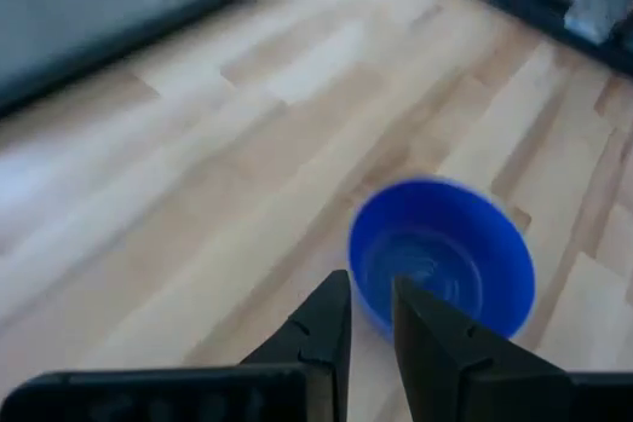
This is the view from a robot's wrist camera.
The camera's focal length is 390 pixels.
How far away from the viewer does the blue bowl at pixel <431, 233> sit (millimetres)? In camera coordinates, the blue bowl at pixel <431, 233> has a depth of 295 millimeters.
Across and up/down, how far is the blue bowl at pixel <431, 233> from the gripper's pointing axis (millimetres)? To line the gripper up with the blue bowl at pixel <431, 233> in its own frame, it should move 58 millimeters right and 54 millimeters down.
